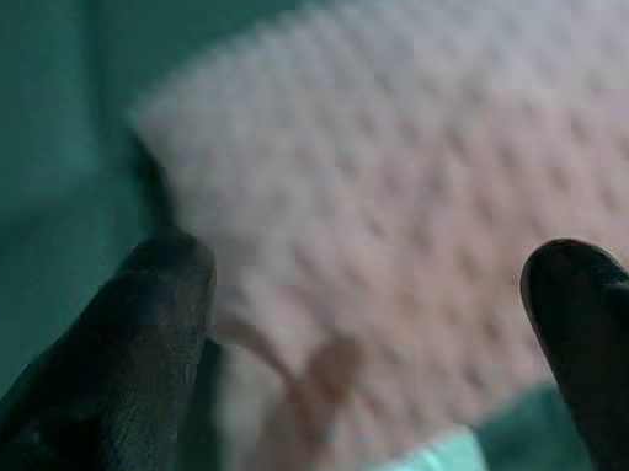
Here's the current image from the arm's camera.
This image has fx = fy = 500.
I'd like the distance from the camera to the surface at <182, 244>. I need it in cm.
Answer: Depth: 9.6 centimetres.
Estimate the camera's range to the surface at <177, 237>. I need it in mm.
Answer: That's 99 millimetres.
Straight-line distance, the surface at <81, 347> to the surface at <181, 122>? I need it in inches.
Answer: Estimated: 9.5 inches.
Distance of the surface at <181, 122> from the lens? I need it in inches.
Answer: I'd say 11.5 inches.
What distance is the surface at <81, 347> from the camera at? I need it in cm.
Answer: Maybe 6.8 centimetres.
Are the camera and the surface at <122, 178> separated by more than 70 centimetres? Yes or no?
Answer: no
